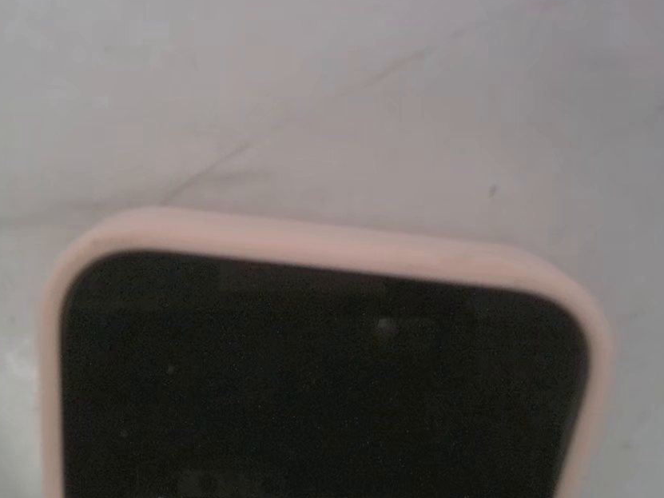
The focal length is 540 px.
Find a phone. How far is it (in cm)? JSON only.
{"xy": [322, 400], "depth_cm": 7.5}
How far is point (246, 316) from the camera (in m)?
0.072
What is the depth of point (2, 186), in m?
0.074
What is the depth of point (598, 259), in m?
0.077
